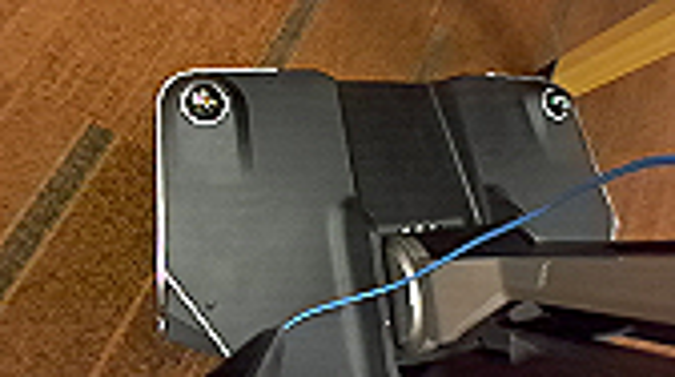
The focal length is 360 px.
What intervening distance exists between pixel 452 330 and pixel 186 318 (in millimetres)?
268

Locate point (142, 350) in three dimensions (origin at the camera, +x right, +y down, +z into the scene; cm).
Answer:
(-33.4, 27.9, 62.5)

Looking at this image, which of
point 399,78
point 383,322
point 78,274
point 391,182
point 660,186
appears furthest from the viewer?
point 660,186

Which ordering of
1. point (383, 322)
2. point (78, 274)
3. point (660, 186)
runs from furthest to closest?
point (660, 186) → point (78, 274) → point (383, 322)

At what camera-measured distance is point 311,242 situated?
0.42 meters

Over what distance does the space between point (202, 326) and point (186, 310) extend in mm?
24

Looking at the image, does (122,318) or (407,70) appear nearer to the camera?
(122,318)

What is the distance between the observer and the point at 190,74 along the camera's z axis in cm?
44.5

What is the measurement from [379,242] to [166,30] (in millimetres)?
634

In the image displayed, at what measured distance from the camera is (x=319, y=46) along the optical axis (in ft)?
2.71

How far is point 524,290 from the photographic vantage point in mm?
284

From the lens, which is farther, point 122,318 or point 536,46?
point 536,46

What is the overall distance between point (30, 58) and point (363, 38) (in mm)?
661

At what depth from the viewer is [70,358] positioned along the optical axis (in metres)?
0.60

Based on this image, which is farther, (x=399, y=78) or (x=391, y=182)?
(x=399, y=78)

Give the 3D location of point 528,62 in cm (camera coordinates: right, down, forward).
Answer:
(52.7, -35.0, 100.5)

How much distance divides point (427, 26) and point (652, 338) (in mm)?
863

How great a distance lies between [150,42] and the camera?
0.72 meters

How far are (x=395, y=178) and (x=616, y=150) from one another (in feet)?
3.06

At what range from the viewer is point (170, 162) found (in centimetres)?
41.2

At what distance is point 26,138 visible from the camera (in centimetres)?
63.3

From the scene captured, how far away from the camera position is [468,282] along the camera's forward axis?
329 mm

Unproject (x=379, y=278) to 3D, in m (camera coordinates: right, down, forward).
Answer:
(0.046, 0.098, 0.394)
